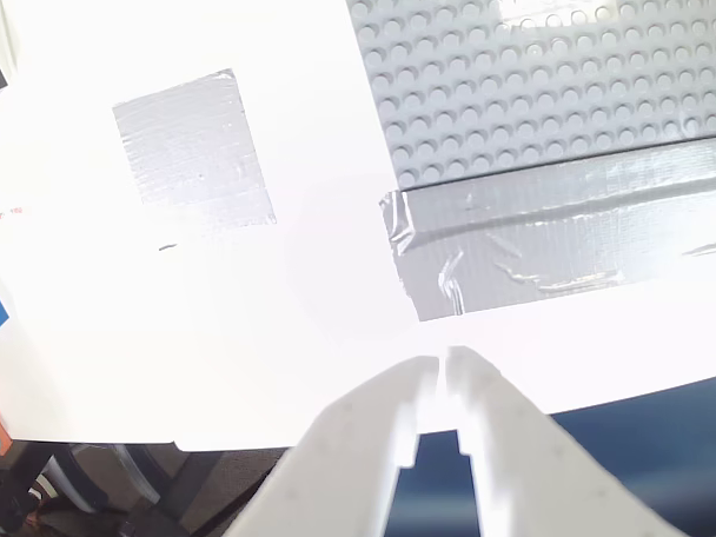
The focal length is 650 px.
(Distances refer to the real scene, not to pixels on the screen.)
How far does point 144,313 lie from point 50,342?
6.3 centimetres

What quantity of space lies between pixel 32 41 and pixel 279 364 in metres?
0.171

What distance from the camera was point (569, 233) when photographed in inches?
8.87

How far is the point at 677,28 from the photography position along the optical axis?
0.184m

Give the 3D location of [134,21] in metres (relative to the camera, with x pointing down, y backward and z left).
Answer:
(-0.087, -0.202, 0.081)

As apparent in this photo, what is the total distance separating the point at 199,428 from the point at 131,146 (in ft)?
0.454

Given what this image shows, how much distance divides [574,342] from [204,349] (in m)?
0.154

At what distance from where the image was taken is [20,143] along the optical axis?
0.229 m

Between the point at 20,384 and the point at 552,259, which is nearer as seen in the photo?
the point at 552,259

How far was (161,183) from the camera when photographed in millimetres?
232

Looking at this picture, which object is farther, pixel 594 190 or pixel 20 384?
pixel 20 384

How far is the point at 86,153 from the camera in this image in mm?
229

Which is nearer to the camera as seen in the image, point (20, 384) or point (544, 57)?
point (544, 57)

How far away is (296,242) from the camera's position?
0.780 ft

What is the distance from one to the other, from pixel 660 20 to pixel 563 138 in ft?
0.190

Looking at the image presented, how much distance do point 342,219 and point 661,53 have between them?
132 mm

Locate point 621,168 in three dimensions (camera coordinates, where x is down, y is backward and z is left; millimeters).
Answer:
(-35, -211, -94)

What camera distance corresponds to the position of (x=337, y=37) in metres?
0.199

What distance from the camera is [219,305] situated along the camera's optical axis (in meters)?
0.255

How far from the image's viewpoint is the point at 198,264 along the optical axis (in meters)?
0.247

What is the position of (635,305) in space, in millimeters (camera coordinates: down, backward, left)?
(16, -236, -111)
